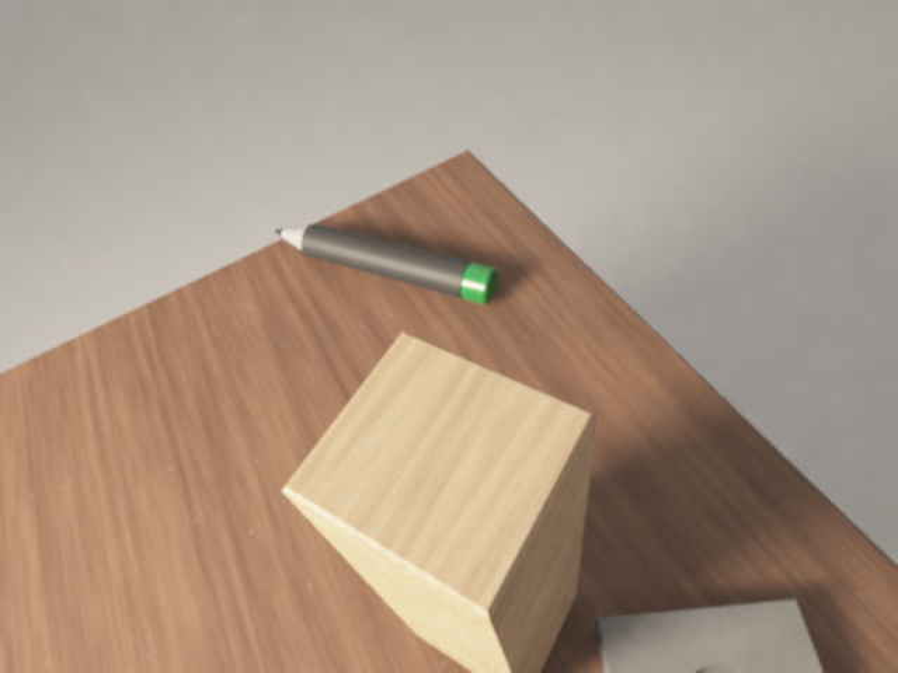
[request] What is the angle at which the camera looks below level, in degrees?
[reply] 53 deg.
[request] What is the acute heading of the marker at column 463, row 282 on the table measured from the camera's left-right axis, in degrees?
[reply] 25 deg.
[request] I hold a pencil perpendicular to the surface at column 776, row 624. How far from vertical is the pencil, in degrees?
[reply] 0 deg.
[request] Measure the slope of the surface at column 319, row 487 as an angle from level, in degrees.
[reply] 0 deg.
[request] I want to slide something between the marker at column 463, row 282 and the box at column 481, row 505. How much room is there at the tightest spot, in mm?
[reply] 106 mm.
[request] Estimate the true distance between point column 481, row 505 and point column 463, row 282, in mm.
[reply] 190 mm.
